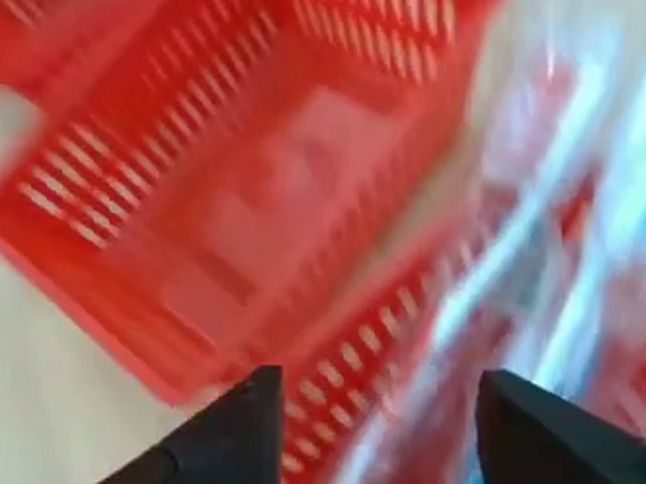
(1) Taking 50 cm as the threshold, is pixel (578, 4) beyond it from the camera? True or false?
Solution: False
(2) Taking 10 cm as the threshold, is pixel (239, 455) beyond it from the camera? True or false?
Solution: False
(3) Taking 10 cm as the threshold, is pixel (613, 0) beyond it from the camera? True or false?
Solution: True
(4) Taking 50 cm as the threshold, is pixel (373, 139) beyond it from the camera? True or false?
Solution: False
